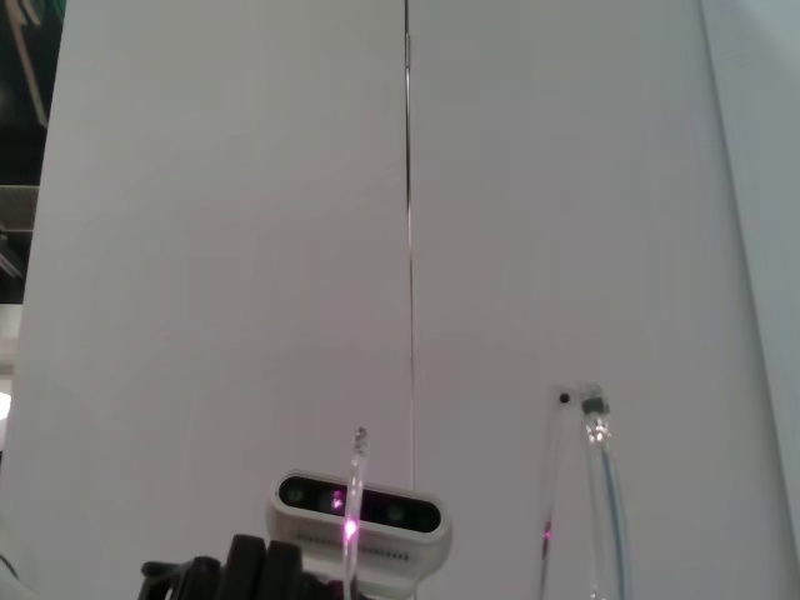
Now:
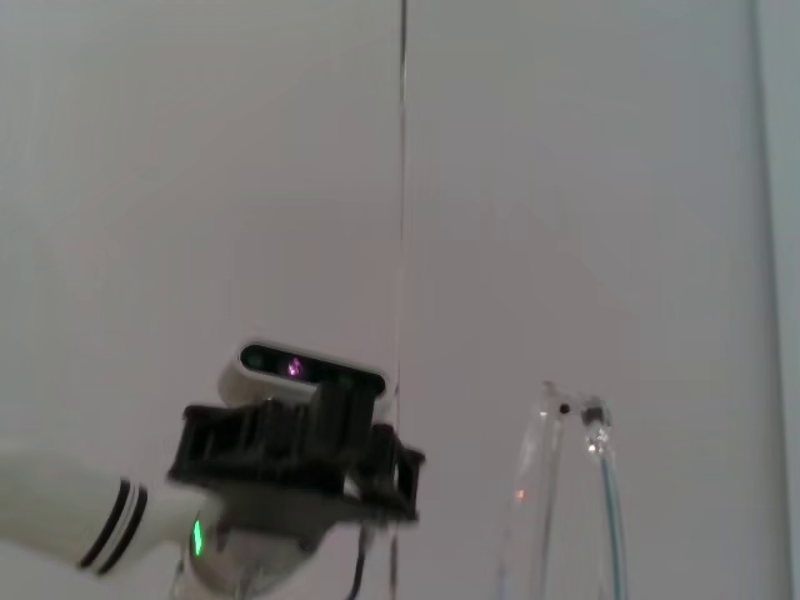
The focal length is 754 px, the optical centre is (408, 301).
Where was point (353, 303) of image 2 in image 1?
[371, 443]
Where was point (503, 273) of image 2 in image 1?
[515, 407]
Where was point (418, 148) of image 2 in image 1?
[427, 291]
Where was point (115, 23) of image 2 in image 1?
[145, 191]
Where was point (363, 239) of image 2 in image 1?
[379, 380]
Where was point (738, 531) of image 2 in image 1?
out of view
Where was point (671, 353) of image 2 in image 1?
[687, 481]
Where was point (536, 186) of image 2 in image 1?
[542, 323]
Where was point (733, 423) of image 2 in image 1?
[755, 551]
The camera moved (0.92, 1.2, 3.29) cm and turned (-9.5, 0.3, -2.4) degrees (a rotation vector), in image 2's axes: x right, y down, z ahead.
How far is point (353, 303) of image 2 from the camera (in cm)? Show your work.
In image 1: (371, 443)
Lens distortion: small
Corrected for the turn = (371, 443) rotated by (9.5, -0.3, 2.4) degrees = (364, 315)
Parallax in y = 315 - 303 = 12 px
Pixels from centre = 315 - 301 = 14 px
Depth = (focal length × move down - pixels from centre × move ahead) / parallax = (754 × 1.2 - 14 × 3.29) / 12 = (904.8 - 46.06) / 12 = 858.74 / 12 = 71.6 cm
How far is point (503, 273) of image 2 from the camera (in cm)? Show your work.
In image 1: (515, 407)
Lens distortion: small
Corrected for the turn = (515, 407) rotated by (9.5, -0.3, 2.4) degrees = (508, 286)
Parallax in y = 286 - 273 = 13 px
Pixels from centre = 286 - 301 = -15 px
Depth = (focal length × move down - pixels from centre × move ahead) / parallax = (754 × 1.2 - (-15) × 3.29) / 13 = (904.8 - (-49.35)) / 13 = 954.15 / 13 = 73.4 cm
